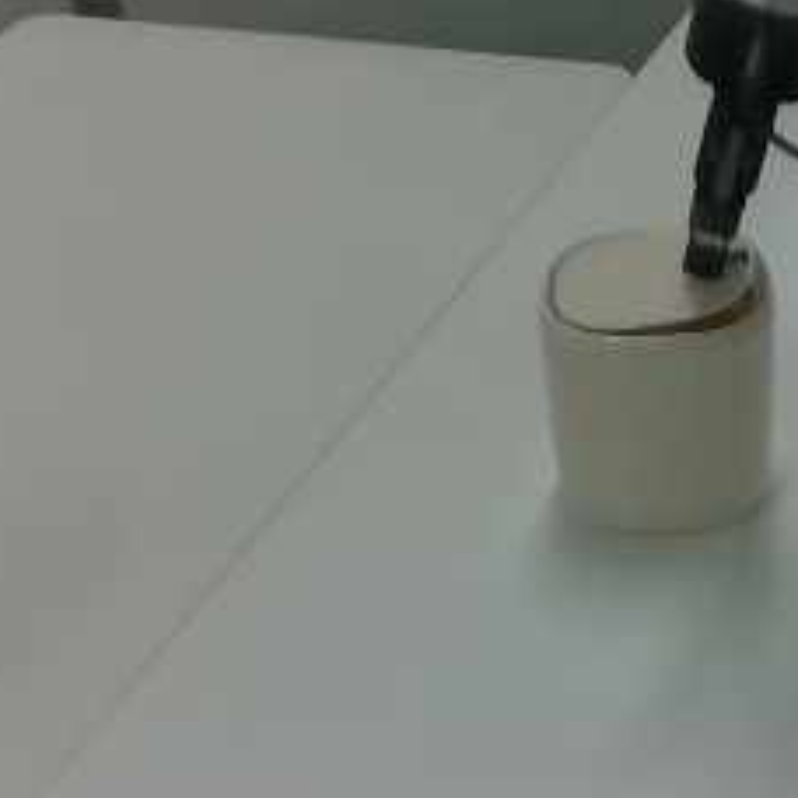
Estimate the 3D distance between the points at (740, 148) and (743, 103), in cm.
2.4
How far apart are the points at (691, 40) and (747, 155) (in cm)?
6.4
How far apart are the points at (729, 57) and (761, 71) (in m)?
0.02
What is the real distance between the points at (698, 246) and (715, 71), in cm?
12.0
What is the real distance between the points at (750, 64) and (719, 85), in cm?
2.2
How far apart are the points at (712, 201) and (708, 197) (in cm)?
0.5
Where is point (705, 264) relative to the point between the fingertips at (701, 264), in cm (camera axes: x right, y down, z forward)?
0.1, 0.2, -1.7
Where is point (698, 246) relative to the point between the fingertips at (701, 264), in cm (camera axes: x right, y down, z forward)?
-0.3, -0.6, -2.4
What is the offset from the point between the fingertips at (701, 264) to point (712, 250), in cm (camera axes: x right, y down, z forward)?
0.4, -0.4, -2.4
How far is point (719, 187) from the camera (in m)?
1.07
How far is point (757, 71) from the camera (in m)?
1.05
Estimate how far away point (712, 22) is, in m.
1.05
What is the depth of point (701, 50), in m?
1.06
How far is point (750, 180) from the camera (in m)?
1.11
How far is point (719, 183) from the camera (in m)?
1.07
